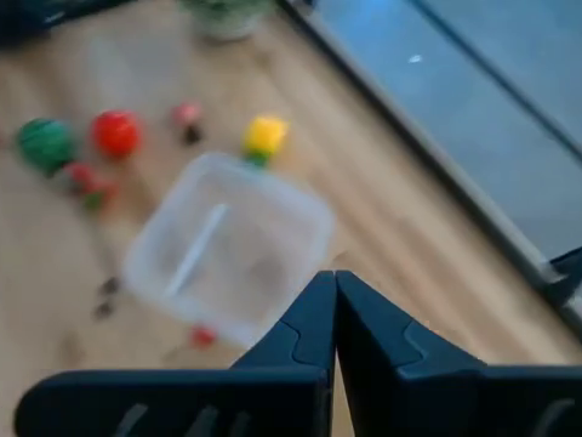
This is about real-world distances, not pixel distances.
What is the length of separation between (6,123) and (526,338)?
700 mm

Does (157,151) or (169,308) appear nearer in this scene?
(169,308)

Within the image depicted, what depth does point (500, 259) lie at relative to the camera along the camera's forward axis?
19.56 inches

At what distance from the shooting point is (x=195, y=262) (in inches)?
17.89

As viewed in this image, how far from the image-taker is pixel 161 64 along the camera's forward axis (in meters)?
0.573

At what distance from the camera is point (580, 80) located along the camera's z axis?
198.2 cm

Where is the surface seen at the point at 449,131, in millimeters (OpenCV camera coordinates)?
(714, -391, 1756)

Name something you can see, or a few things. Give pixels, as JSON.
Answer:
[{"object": "clear tupperware", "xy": [230, 247]}]

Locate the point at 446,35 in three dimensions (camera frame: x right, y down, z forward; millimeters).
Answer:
(811, -950, 2022)

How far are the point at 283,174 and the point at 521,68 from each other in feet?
6.626

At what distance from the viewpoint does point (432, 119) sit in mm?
1775

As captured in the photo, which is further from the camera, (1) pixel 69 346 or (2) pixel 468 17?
(2) pixel 468 17

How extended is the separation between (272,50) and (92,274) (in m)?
0.410

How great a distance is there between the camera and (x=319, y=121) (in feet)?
1.828

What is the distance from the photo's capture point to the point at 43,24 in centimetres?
56.1

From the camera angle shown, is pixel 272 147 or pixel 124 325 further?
pixel 272 147

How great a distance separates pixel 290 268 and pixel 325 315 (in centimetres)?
38.9

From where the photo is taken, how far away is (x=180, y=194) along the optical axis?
1.603ft
